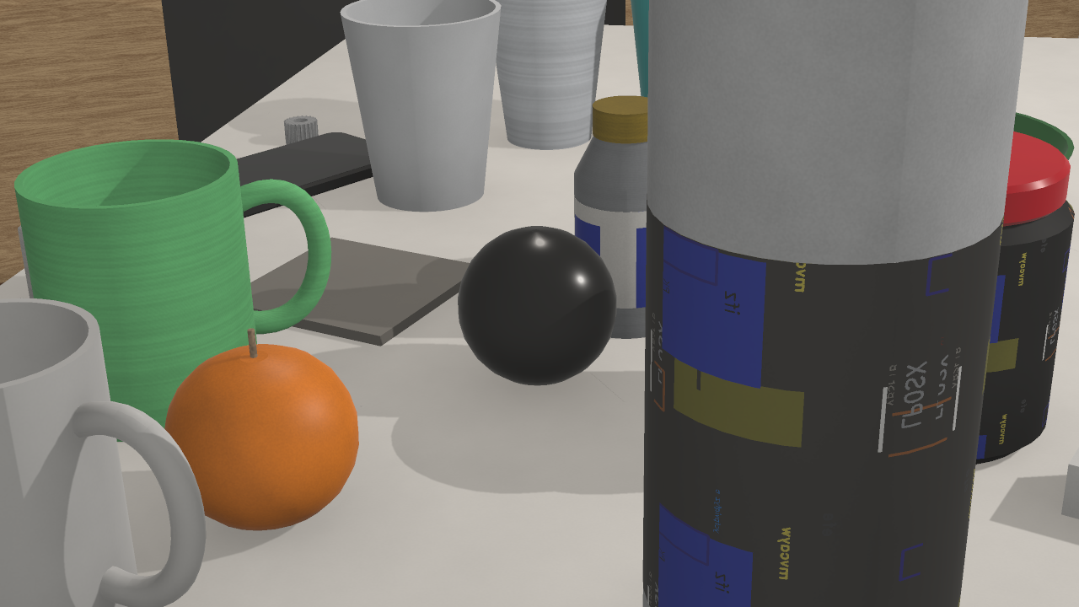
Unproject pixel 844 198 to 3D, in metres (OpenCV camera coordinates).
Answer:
(0.067, -0.023, 0.321)

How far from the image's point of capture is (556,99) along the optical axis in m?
0.900

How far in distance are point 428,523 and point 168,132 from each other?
2827mm

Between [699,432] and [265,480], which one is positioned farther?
[265,480]

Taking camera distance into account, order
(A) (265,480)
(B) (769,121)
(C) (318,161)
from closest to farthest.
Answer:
1. (B) (769,121)
2. (A) (265,480)
3. (C) (318,161)

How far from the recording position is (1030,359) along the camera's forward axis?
1.750 feet

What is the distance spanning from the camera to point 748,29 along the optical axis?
0.314m

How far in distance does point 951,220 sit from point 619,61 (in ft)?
2.643

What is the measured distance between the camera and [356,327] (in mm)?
664

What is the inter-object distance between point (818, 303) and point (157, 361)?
31.8cm

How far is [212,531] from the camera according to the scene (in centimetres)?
51.9

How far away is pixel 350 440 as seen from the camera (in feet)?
1.663

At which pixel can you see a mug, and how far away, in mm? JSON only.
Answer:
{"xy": [158, 255], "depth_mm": 553}

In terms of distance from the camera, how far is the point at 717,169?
33.1cm

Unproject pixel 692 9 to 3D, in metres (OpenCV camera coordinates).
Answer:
(0.034, -0.065, 0.324)

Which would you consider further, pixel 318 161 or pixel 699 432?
pixel 318 161

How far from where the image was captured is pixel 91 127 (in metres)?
3.143

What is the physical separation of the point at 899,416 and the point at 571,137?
58.9 cm
